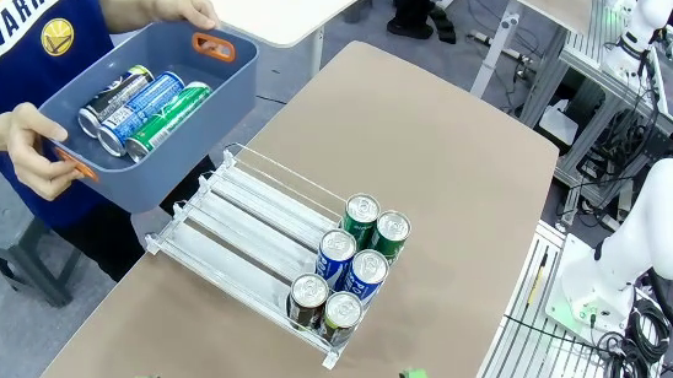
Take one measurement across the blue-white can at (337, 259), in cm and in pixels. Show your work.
True size ~ 4.6 cm
Edges: (318, 250), (348, 264)
Size in the image = sqrt((348 - 318)**2 + (264 - 250)**2) = 33 px
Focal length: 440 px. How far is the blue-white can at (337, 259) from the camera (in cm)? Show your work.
Distance from the camera = focal length * true size / size in the image = 440 * 4.6 / 33 = 61.3 cm
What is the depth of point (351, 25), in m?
2.55
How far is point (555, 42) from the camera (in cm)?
174.4
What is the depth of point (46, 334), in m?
1.56
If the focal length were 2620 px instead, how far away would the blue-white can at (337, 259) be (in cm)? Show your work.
Distance from the camera = focal length * true size / size in the image = 2620 * 4.6 / 33 = 365.2 cm
